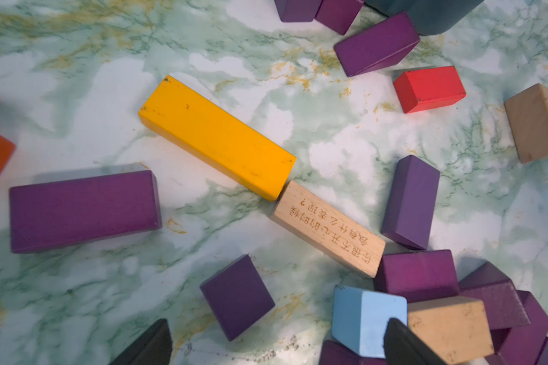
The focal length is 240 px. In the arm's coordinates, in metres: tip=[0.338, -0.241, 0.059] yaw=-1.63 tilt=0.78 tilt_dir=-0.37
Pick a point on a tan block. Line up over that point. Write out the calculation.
Tan block: pixel (325, 227)
Spot straight below the gripper: (255, 314)
Offset right in the picture: about 0.043 m
Offset up in the picture: about 0.045 m
Picture right, in the arm's axes = (cos(yaw), sin(yaw)) = (cos(-1.63), sin(-1.63)) = (-0.059, -0.998)
Picture up, in the arm's axes = (-sin(yaw), cos(yaw)) = (0.998, -0.059)
Move = offset right * picture right + offset up * picture up = 0.043 * (-0.059, -0.998) + 0.045 * (0.998, -0.059) = (0.042, -0.046) m
New position = tip + move = (0.338, -0.241) + (0.042, -0.046) = (0.380, -0.287) m
Length of the move = sqrt(0.042^2 + (-0.046)^2) = 0.062 m
Lined up to begin with (within 0.02 m)? 0.062 >= 0.02, so no
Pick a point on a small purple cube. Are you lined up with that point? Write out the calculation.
Small purple cube: pixel (236, 297)
Spot straight below the gripper: (255, 314)
Offset right in the picture: about -0.011 m
Offset up in the picture: about 0.008 m
Picture right, in the arm's axes = (cos(yaw), sin(yaw)) = (cos(-1.63), sin(-1.63)) = (-0.059, -0.998)
Picture up, in the arm's axes = (-sin(yaw), cos(yaw)) = (0.998, -0.059)
Move = offset right * picture right + offset up * picture up = -0.011 * (-0.059, -0.998) + 0.008 * (0.998, -0.059) = (0.009, 0.011) m
New position = tip + move = (0.338, -0.241) + (0.009, 0.011) = (0.347, -0.230) m
Length of the move = sqrt(0.009^2 + 0.011^2) = 0.014 m
Lined up (within 0.02 m)? 0.014 < 0.02, so yes
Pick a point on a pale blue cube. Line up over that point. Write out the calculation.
Pale blue cube: pixel (362, 320)
Spot straight below the gripper: (255, 314)
Offset right in the picture: about 0.054 m
Offset up in the picture: about -0.003 m
Picture right, in the arm's axes = (cos(yaw), sin(yaw)) = (cos(-1.63), sin(-1.63)) = (-0.059, -0.998)
Picture up, in the arm's axes = (-sin(yaw), cos(yaw)) = (0.998, -0.059)
Move = offset right * picture right + offset up * picture up = 0.054 * (-0.059, -0.998) + (-0.003) * (0.998, -0.059) = (-0.006, -0.054) m
New position = tip + move = (0.338, -0.241) + (-0.006, -0.054) = (0.332, -0.295) m
Length of the move = sqrt((-0.006)^2 + (-0.054)^2) = 0.054 m
Lined up to begin with (within 0.02 m)? 0.054 >= 0.02, so no
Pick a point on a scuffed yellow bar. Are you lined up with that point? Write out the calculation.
Scuffed yellow bar: pixel (217, 136)
Spot straight below the gripper: (255, 314)
Offset right in the picture: about -0.026 m
Offset up in the picture: about 0.094 m
Picture right, in the arm's axes = (cos(yaw), sin(yaw)) = (cos(-1.63), sin(-1.63)) = (-0.059, -0.998)
Picture up, in the arm's axes = (-sin(yaw), cos(yaw)) = (0.998, -0.059)
Move = offset right * picture right + offset up * picture up = -0.026 * (-0.059, -0.998) + 0.094 * (0.998, -0.059) = (0.095, 0.020) m
New position = tip + move = (0.338, -0.241) + (0.095, 0.020) = (0.433, -0.221) m
Length of the move = sqrt(0.095^2 + 0.020^2) = 0.097 m
Lined up (within 0.02 m)? 0.097 >= 0.02, so no
